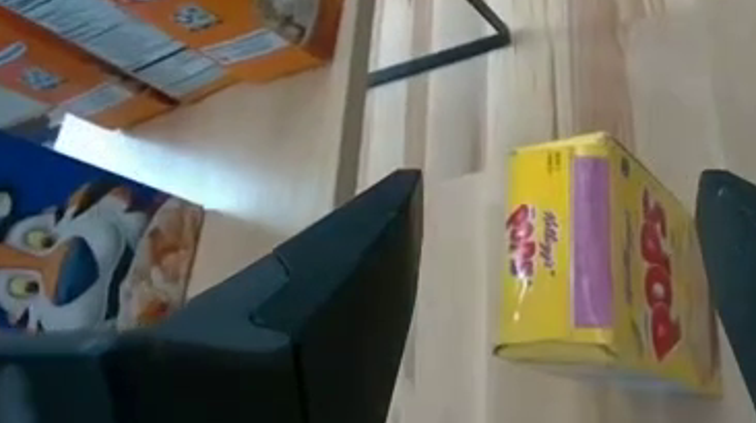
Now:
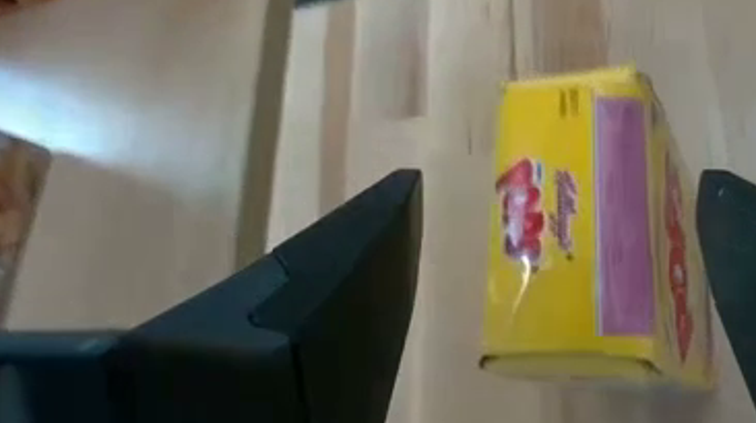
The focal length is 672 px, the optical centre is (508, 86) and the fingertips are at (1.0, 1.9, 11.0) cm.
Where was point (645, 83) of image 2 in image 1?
[613, 144]
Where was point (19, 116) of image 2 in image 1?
[185, 184]
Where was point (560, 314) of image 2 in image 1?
[545, 314]
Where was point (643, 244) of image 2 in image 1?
[605, 262]
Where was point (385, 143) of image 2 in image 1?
[452, 194]
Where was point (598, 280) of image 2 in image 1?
[572, 289]
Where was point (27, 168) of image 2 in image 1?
[191, 220]
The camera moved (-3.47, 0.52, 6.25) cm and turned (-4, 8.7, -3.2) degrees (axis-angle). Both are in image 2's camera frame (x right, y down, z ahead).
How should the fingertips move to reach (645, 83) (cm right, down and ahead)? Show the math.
In image 1: (613, 144)
Lens distortion: small
Corrected for the turn = (613, 144) rotated by (4, -8.7, 3.2) degrees = (508, 99)
Disparity in x = 508 - 645 = -137 px
Pixels from centre = 508 - 508 = 0 px
Depth = (focal length · move right - pixels from centre · move ahead) / disparity = (672 · (-3.47) - 0 · 6.25) / (-137) = (-2331.84 - 0) / (-137) = -2331.84 / (-137) = 17.0 cm
Right of the camera = (x - centre x) · depth / focal length = (645 - 508) · 17.0 / 672 = 3.5 cm
Down from the camera = (y - centre y) · depth / focal length = (83 - 86) · 17.0 / 672 = -0.1 cm
From the fingertips = (right, down, depth) - fingertips = (3.5, -0.1, 17.0) - (1.0, 1.9, 11.0) = (2.5, -2.0, 6.0) cm
Between the fingers? no
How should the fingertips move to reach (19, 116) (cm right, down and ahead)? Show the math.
In image 1: (185, 184)
Lens distortion: small, but the parallax is too slight for a reliable depth
Estimated depth ≈ 19.7 cm
Right of the camera ≈ -14.5 cm
Down from the camera ≈ 0.9 cm
From the fingertips = (right, down, depth) - fingertips = (-14.5, 0.9, 19.7) - (1.0, 1.9, 11.0) = (-15.5, -1.0, 8.7) cm
Between the fingers? no
